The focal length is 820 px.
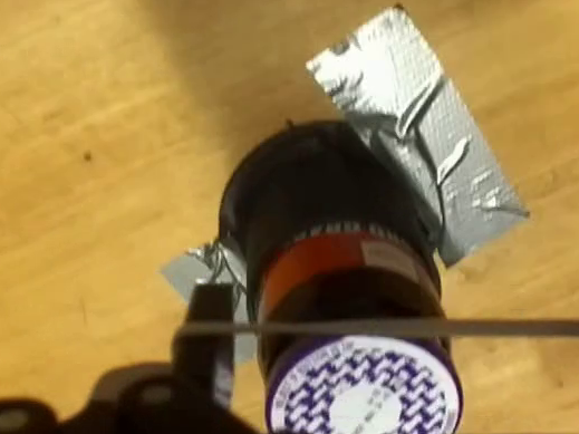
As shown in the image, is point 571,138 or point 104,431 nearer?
point 104,431

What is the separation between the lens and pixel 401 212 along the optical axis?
342mm

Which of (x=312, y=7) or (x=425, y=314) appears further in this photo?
(x=312, y=7)

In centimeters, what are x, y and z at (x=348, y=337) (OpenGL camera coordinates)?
(1.8, -3.7, -25.1)

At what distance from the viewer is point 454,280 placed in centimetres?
41.4

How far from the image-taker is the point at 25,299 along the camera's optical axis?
409mm

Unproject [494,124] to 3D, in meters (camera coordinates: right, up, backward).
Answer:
(0.094, 0.042, -0.371)

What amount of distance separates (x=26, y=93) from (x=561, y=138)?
0.792ft

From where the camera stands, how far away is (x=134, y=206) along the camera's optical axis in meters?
0.385

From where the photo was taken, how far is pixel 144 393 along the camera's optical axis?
0.378ft

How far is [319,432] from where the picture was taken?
27.0 cm

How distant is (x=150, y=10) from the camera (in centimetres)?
33.9

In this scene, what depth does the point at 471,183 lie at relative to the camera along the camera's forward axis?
0.383m

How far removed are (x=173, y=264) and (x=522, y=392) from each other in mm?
205

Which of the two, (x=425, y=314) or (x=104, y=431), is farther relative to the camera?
(x=425, y=314)

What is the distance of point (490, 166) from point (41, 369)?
25.1 cm

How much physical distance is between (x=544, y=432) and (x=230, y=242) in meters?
0.221

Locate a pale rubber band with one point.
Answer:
[563, 328]
